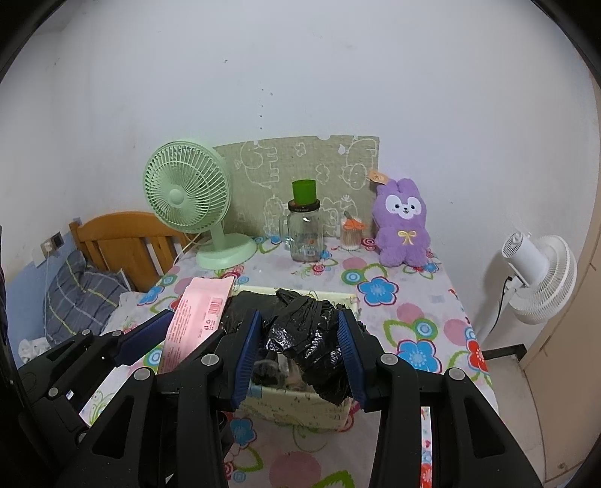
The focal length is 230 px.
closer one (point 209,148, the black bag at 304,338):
black bag at 304,338
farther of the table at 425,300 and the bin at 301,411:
table
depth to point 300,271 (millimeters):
527
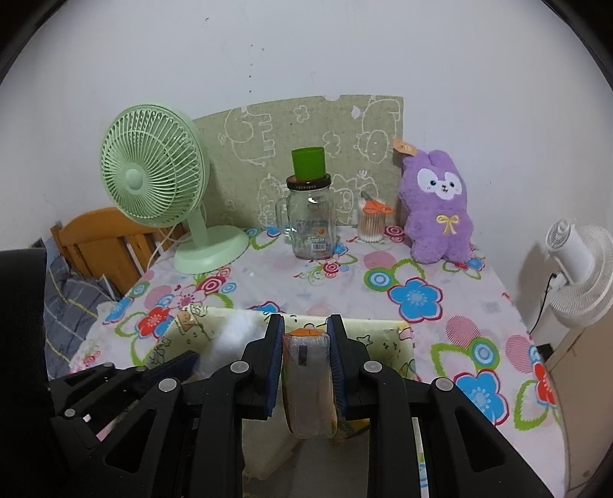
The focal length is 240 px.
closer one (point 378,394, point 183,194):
point 378,394
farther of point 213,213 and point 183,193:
point 213,213
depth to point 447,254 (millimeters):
359
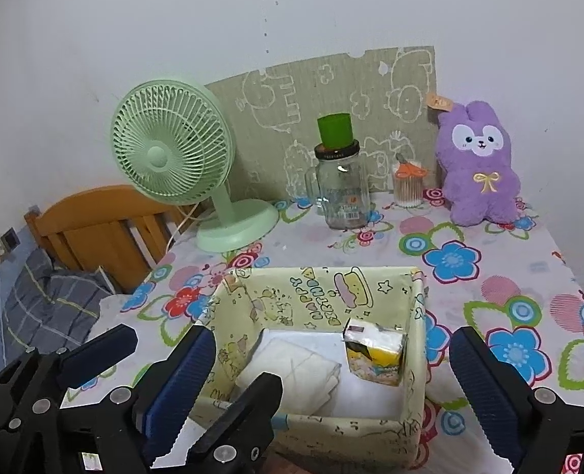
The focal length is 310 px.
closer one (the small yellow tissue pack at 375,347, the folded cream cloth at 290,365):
small yellow tissue pack
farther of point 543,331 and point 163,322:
point 163,322
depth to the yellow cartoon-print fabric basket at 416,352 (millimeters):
192
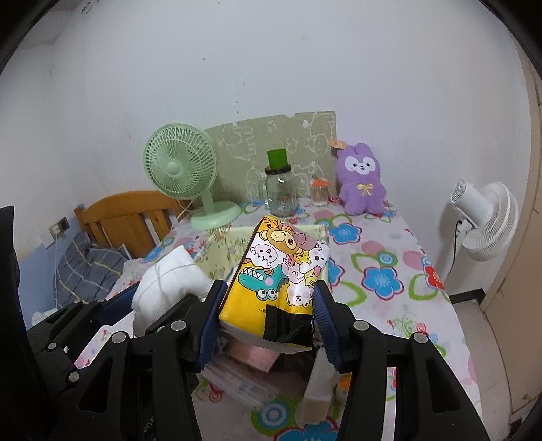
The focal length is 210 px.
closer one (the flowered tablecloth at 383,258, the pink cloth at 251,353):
pink cloth
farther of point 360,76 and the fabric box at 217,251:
point 360,76
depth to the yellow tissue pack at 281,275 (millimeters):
111
